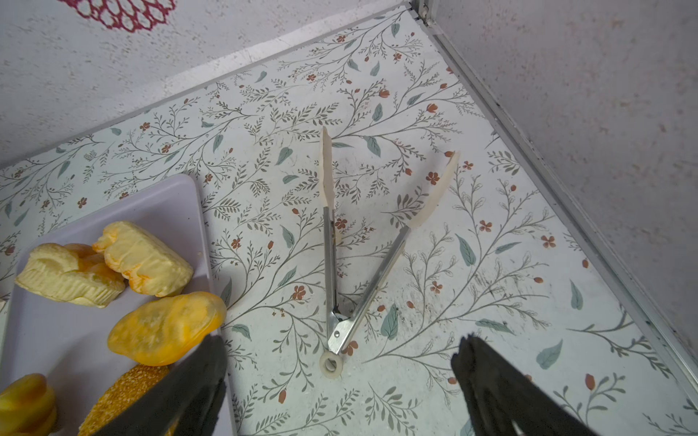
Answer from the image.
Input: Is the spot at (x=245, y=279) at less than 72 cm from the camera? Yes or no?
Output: Yes
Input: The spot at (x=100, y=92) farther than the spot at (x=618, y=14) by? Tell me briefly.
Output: Around 21.4 cm deeper.
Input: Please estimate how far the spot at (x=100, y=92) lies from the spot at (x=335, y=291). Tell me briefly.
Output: Approximately 54.0 cm.
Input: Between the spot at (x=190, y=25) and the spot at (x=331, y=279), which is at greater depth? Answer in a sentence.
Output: The spot at (x=190, y=25), it's more distant.
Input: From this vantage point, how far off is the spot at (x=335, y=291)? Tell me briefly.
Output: Around 26.1 cm.
